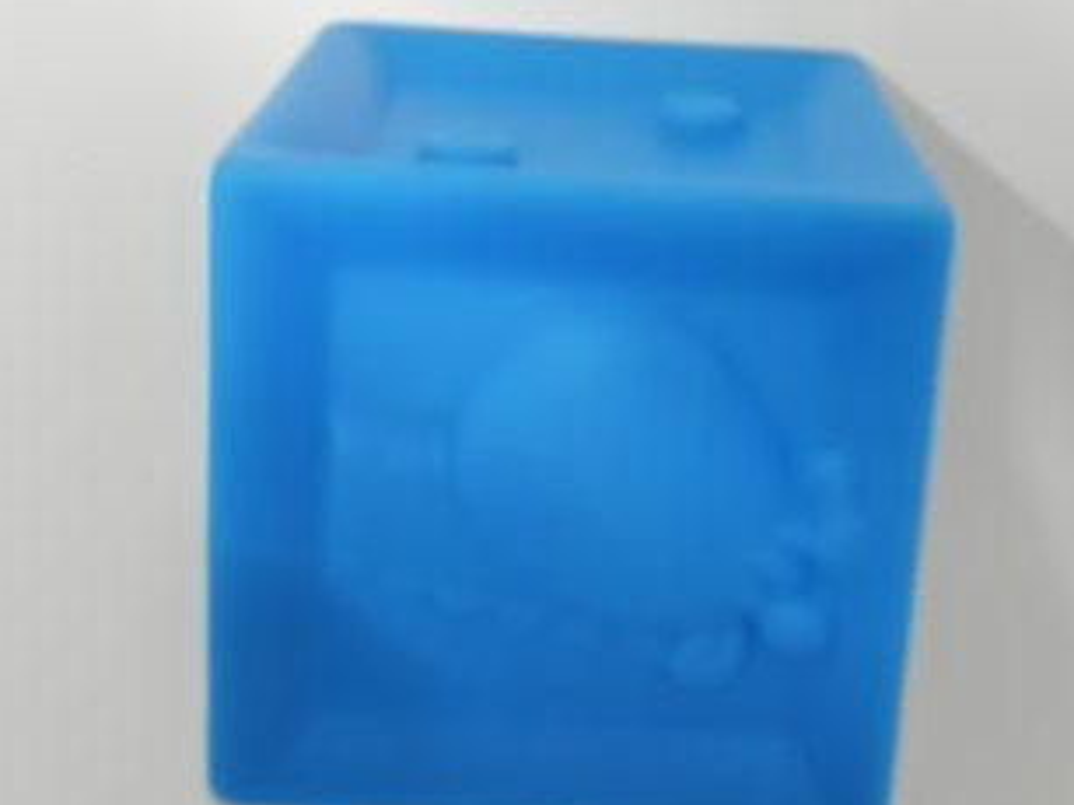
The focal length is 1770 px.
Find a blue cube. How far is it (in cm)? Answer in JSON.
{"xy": [578, 309], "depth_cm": 13.2}
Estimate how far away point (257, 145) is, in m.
0.130
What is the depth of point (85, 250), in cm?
18.2
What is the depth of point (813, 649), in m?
0.137
